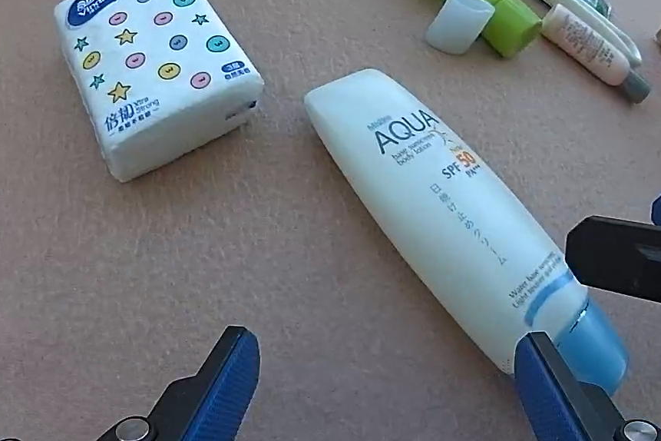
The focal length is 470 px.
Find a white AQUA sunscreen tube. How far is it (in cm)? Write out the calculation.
Pixel: (451, 217)
Edges: (419, 277), (515, 196)
Span in the image = √((515 - 419)² + (277 - 196)²) = 126 px
Real span ≈ 4.1 cm
Distance from the camera = focal length · real span / span in the image = 470 · 4.1 / 126 = 15.3 cm
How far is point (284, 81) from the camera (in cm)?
17.5
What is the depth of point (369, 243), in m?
0.160
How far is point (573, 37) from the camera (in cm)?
22.7
